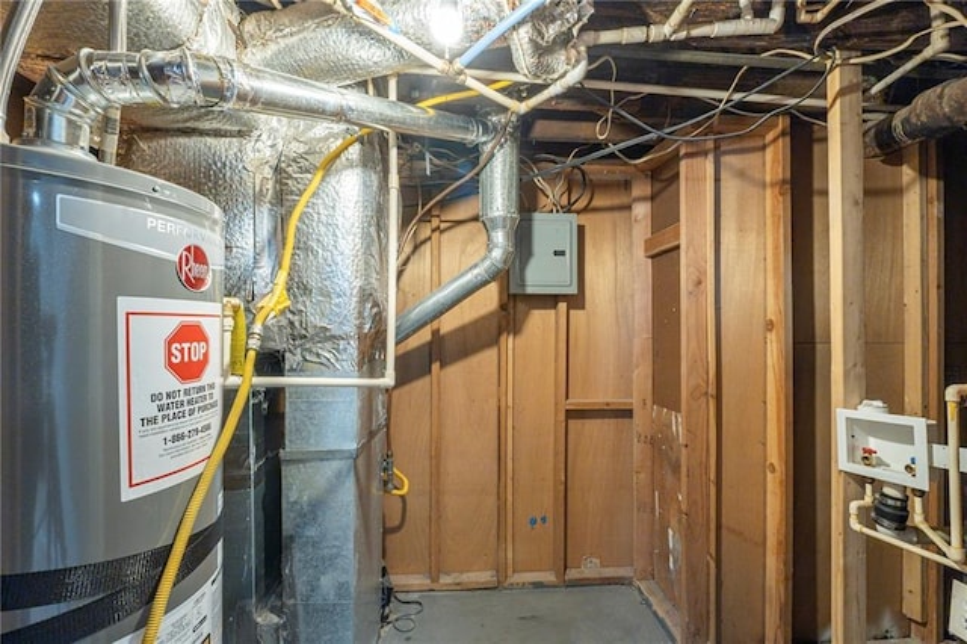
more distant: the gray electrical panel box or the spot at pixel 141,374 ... the gray electrical panel box
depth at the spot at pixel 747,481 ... 1.98m
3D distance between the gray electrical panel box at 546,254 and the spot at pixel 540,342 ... 0.45m
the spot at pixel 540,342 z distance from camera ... 2.51m
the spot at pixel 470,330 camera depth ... 2.48m
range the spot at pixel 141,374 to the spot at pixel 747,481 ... 2.10m
